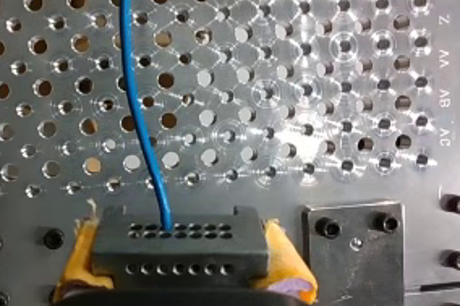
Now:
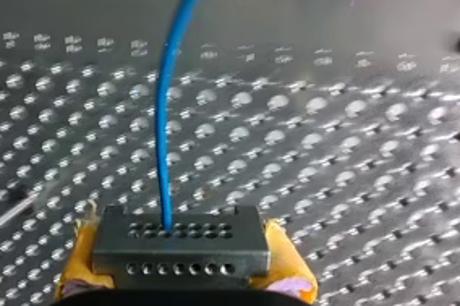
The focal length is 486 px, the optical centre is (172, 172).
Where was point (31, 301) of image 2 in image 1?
out of view
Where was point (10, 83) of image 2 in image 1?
out of view
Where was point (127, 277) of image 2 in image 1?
moved
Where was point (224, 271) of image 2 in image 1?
moved
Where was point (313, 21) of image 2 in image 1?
out of view
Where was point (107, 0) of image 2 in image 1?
out of view
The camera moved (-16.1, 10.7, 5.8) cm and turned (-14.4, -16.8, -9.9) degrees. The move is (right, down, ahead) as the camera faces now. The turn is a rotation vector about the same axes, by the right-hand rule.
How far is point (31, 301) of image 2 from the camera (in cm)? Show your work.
In image 1: out of view, so can't triangulate
Estimated depth ≈ 36.4 cm
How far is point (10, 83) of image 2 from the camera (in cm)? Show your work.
In image 1: out of view, so can't triangulate
Estimated depth ≈ 30.4 cm
